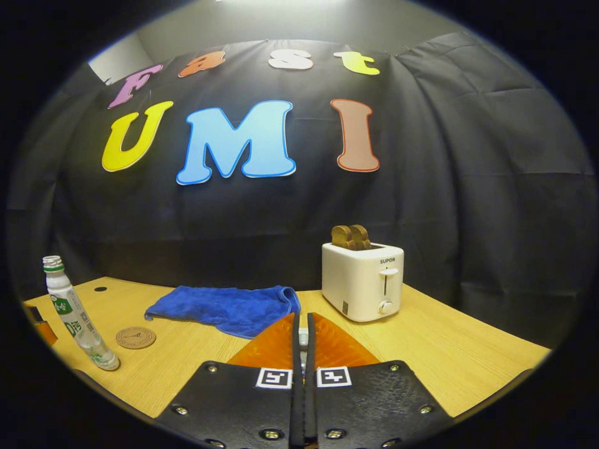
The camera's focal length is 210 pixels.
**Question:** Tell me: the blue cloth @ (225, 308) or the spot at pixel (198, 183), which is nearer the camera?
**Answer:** blue cloth @ (225, 308)

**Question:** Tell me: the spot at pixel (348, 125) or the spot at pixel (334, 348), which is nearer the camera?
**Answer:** spot at pixel (334, 348)

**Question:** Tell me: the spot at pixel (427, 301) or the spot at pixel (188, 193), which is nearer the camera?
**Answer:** spot at pixel (427, 301)

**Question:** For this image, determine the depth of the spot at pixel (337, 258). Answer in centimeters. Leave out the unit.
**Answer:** 40.2

